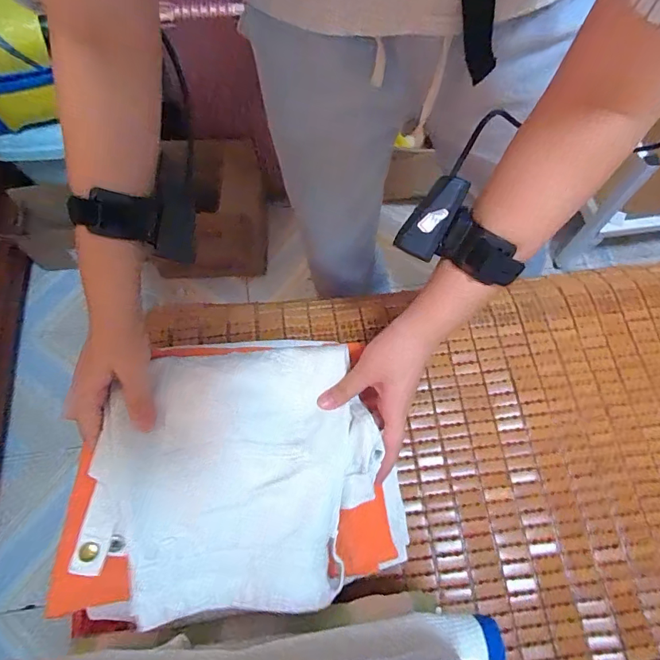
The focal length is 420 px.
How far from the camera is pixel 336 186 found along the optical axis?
51.6 centimetres

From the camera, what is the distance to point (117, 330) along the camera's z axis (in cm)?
36.5

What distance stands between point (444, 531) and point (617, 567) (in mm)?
174

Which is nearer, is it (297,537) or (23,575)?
(297,537)

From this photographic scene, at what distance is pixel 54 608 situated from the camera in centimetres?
33.6

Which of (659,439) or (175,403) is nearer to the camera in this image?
(175,403)

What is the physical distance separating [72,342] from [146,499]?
957 millimetres

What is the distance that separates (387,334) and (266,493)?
0.547ft

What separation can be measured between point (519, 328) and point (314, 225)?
0.286m

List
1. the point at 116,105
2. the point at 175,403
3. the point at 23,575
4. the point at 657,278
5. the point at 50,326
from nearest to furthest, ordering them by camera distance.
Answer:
the point at 116,105 < the point at 175,403 < the point at 657,278 < the point at 23,575 < the point at 50,326

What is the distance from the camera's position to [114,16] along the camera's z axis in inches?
11.33

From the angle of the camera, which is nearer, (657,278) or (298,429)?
(298,429)

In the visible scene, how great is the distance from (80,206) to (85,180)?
21 mm

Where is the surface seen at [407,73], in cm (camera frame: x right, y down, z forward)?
(7.9, -26.0, 43.0)

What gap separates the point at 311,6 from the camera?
0.358 m

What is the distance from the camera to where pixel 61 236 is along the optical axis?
1.084 metres

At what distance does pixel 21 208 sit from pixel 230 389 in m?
0.973

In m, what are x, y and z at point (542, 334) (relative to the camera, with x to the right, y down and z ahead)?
(0.260, 0.005, 0.519)

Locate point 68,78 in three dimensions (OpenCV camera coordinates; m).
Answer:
(-0.187, -0.180, 0.304)

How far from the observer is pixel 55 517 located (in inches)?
36.76

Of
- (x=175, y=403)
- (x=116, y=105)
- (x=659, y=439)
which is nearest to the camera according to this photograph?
(x=116, y=105)

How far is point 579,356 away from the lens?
0.509m

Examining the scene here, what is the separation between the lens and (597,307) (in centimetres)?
53.2
